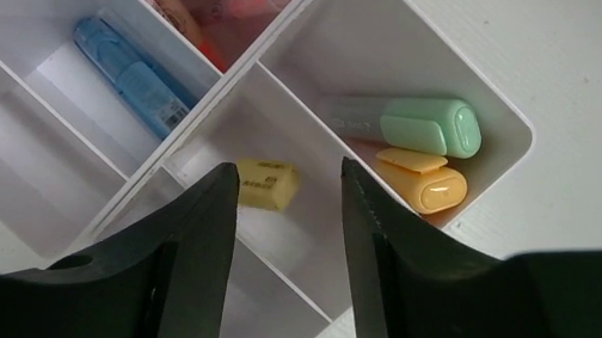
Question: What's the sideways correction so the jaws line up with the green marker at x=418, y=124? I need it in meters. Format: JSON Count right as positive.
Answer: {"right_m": 0.050}

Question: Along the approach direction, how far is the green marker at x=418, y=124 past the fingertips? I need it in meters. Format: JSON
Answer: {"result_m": 0.034}

